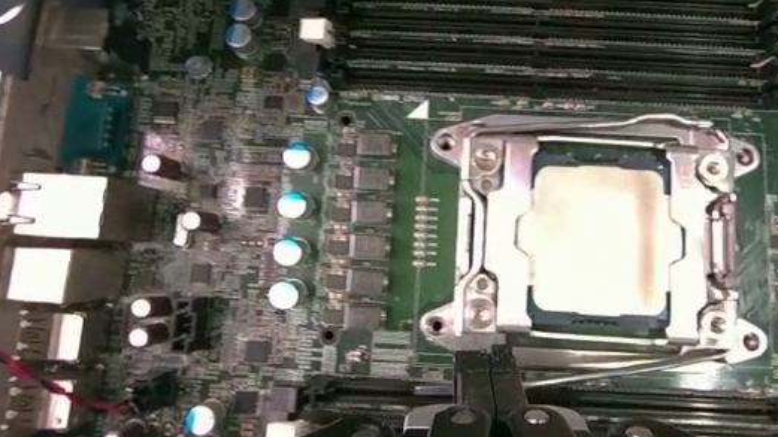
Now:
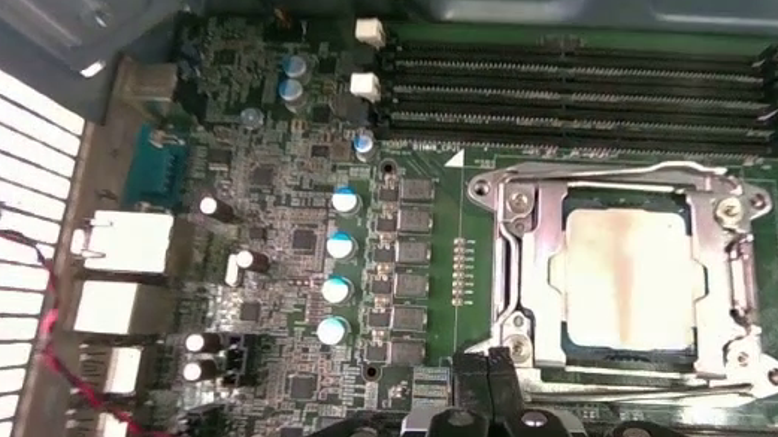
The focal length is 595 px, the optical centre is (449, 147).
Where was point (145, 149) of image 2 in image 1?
[82, 102]
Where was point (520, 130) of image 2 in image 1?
[489, 79]
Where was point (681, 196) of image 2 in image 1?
[661, 151]
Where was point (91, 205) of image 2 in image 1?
[17, 166]
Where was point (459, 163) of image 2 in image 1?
[422, 114]
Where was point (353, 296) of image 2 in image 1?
[309, 256]
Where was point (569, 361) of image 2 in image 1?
[535, 326]
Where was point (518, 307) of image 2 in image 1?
[482, 270]
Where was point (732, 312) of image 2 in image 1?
[709, 276]
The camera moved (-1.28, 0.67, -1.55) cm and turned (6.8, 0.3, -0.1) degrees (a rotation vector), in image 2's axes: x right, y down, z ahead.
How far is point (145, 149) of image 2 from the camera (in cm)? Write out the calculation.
Same point in image 1: (82, 102)
Lens distortion: small
With the camera's turn undone = (82, 102) rotated by (-6.8, -0.3, 0.1) degrees = (78, 172)
Shift in x = 78 - 145 = -67 px
Pixels from centre = 78 - 449 = -371 px
Depth = (focal length × move right - pixels from centre × move ahead) / shift = (595 × (-1.28) - (-371) × (-1.55)) / (-67) = (-761.6 - 575.05) / (-67) = -1336.65 / (-67) = 20.0 cm
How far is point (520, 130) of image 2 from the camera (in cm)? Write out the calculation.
Same point in image 1: (489, 79)
Lens distortion: small
With the camera's turn undone = (489, 79) rotated by (-6.8, -0.3, 0.1) degrees = (486, 150)
Shift in x = 486 - 520 = -34 px
Pixels from centre = 486 - 449 = 37 px
Depth = (focal length × move right - pixels from centre × move ahead) / shift = (595 × (-1.28) - 37 × (-1.55)) / (-34) = (-761.6 - (-57.35)) / (-34) = -704.25 / (-34) = 20.7 cm
